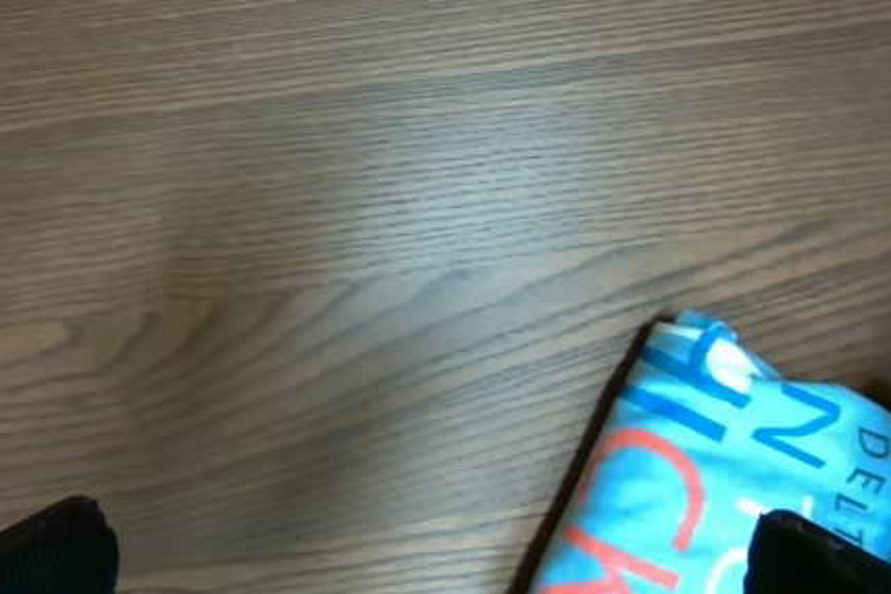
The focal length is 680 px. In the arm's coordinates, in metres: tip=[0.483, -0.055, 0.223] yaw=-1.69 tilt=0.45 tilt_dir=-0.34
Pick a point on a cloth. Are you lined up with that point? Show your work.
Cloth: at (731, 442)
Going straight down, the gripper lands at: (378, 359)
Error right in the image ≈ 0.154 m
Error up in the image ≈ -0.033 m
Image right, in the arm's axes = (cos(yaw), sin(yaw)) = (cos(-1.69), sin(-1.69)) = (-0.119, -0.993)
Image up, in the arm's axes = (-sin(yaw), cos(yaw)) = (0.993, -0.119)
Move = error right * image right + error up * image up = 0.154 * (-0.119, -0.993) + (-0.033) * (0.993, -0.119) = (-0.051, -0.149) m
Target = tip + move = (0.483, -0.055) + (-0.051, -0.149) = (0.432, -0.204) m
Distance to move = sqrt((-0.051)^2 + (-0.149)^2) = 0.157 m
Lined up (within 0.02 m)? 0.157 >= 0.02, so no
